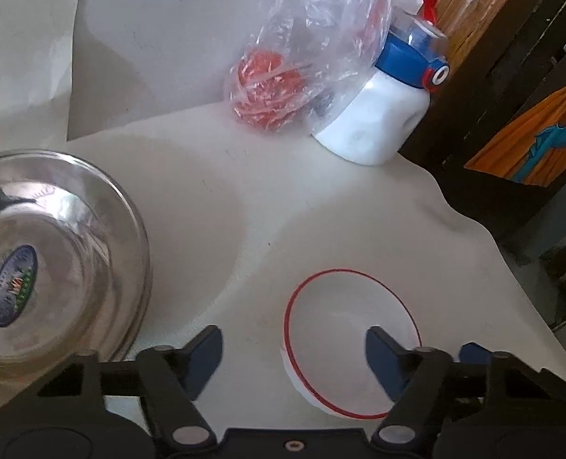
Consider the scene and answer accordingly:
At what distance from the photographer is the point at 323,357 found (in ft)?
0.680

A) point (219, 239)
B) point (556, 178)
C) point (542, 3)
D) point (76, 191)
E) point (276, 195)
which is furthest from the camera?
point (556, 178)

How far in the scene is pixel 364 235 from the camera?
292mm

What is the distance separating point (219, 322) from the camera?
198 mm

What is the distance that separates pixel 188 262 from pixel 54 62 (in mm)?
168

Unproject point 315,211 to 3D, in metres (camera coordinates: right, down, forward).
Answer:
(0.026, -0.015, 0.287)

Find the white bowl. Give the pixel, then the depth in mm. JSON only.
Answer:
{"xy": [349, 339], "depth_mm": 222}

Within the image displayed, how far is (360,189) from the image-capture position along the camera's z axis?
330 mm

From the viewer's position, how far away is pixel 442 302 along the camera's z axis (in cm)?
27.5

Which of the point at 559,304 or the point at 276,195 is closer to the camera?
the point at 276,195

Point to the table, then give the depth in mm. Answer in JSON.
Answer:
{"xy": [243, 188], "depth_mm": 274}

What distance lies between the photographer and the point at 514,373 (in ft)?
0.233

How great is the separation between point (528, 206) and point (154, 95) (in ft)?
4.088

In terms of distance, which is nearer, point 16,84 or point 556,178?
point 16,84

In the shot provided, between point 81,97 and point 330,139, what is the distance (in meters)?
0.230

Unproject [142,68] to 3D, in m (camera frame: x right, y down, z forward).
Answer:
(-0.114, -0.132, 0.249)

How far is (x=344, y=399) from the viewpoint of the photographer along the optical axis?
19.3cm

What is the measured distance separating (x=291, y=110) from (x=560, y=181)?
118.8 cm

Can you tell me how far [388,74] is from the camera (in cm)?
28.1
